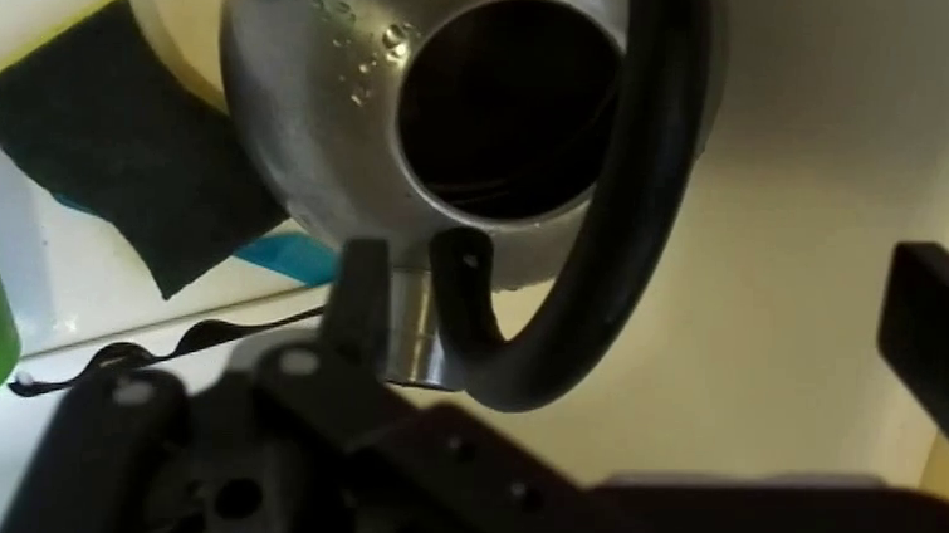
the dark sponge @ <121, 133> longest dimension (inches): 4.5
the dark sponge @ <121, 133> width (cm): 6.8
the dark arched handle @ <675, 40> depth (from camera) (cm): 18.2
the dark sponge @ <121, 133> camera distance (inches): 14.5
